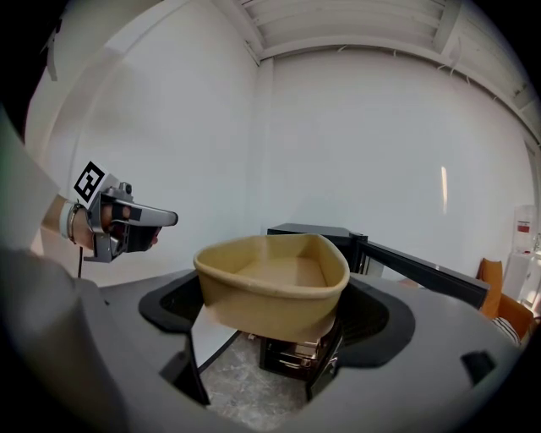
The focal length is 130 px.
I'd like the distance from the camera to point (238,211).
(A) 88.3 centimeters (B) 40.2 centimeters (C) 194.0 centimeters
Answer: A
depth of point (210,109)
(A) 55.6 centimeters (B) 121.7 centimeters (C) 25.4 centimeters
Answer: A
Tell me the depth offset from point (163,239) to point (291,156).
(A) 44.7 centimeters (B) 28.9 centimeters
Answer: A
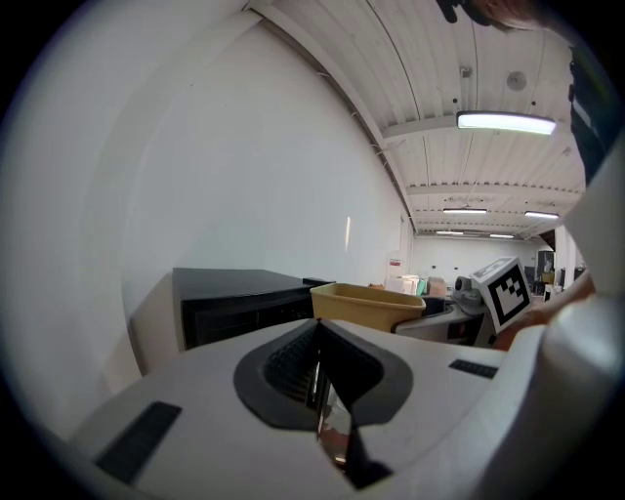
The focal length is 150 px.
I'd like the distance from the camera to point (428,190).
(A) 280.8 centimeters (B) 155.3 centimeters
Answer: A
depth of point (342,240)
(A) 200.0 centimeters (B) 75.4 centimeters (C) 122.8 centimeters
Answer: C
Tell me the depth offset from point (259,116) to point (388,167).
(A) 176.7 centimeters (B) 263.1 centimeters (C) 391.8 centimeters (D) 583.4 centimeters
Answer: A
